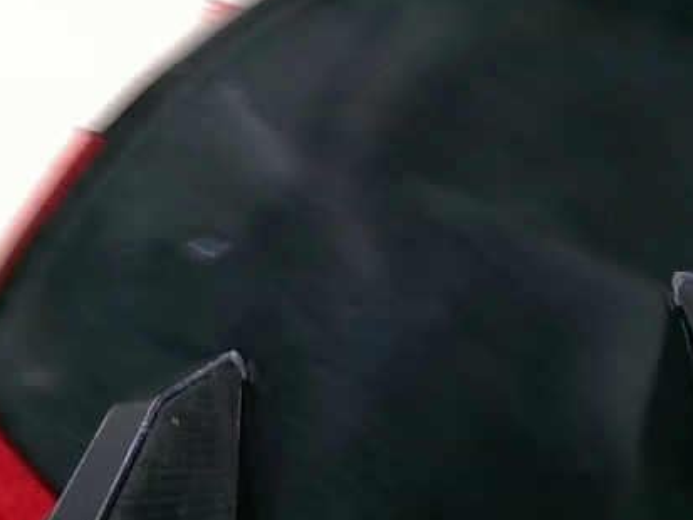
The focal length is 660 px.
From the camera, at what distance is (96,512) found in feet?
0.206

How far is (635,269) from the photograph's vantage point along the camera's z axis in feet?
0.325

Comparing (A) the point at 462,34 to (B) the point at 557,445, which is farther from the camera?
(A) the point at 462,34

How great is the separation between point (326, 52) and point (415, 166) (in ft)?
0.102

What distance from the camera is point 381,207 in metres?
0.113

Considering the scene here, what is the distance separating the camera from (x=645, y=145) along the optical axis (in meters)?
0.109

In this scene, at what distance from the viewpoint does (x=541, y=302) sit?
10.0 centimetres

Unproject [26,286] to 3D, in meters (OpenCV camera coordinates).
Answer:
(-0.059, 0.005, 0.125)

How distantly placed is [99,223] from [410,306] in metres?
0.061

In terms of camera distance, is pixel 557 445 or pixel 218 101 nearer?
pixel 557 445

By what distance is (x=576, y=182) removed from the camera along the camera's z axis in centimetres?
10.8

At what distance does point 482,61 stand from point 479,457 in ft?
0.233

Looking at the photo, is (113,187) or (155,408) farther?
(113,187)

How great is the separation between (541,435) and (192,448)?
4.8 cm

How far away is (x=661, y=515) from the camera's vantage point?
84mm

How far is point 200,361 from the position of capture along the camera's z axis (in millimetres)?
109

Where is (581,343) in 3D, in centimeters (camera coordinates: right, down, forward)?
(3.5, 1.2, 9.6)

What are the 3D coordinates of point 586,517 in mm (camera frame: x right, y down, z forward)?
(33, 35, 86)

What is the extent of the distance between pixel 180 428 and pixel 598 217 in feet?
0.232

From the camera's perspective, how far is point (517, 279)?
0.335 ft

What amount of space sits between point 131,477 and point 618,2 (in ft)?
0.369
